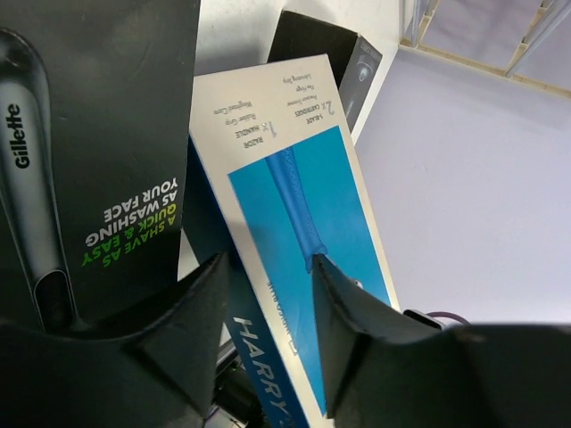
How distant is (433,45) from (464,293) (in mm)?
481

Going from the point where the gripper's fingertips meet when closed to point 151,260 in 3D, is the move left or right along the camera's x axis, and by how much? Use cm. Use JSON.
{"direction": "left", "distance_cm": 4.0}

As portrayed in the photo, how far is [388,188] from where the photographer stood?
72.4 centimetres

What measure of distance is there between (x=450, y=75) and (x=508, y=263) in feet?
1.24

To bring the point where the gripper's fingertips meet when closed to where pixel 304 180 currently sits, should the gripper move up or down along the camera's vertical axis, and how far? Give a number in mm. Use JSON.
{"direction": "up", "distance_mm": 36}

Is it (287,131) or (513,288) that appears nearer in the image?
(287,131)

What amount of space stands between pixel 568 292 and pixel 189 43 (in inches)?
31.33

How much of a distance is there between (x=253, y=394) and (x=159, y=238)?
1.423 feet

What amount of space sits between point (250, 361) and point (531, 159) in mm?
682

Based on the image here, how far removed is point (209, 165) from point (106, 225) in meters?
0.05

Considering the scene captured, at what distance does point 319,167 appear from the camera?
0.19 meters

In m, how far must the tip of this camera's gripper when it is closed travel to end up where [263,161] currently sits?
0.04

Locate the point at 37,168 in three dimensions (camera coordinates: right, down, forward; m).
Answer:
(-0.048, -0.010, 0.068)

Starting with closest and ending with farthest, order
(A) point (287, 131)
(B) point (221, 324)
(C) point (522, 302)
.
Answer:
(B) point (221, 324), (A) point (287, 131), (C) point (522, 302)

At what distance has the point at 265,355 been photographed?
0.17 metres

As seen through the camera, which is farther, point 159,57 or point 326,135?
point 326,135

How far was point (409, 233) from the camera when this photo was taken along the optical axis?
0.72 meters

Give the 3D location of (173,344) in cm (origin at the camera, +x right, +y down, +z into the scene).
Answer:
(-2.2, 2.6, 7.1)

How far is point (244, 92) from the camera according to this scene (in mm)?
149

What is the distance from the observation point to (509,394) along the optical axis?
2.9cm

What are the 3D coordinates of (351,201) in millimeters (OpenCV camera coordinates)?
(40, -9, 208)

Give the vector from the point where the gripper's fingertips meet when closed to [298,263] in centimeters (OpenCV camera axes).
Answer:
(1.2, 0.5, 2.1)

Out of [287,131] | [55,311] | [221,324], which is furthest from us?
[287,131]

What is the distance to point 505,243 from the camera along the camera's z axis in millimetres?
664

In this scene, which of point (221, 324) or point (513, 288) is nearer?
point (221, 324)

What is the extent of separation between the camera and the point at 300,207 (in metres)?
0.17

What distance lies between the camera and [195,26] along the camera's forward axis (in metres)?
0.09
